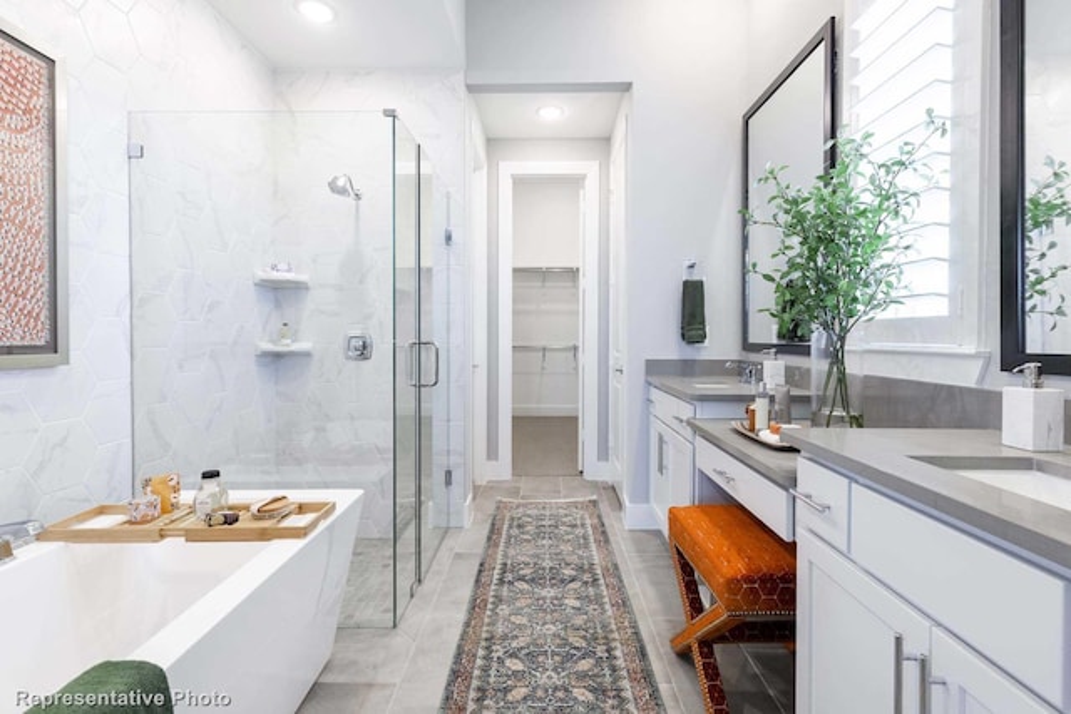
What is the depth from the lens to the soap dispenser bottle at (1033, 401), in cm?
113.0
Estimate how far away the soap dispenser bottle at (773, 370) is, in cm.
209.0
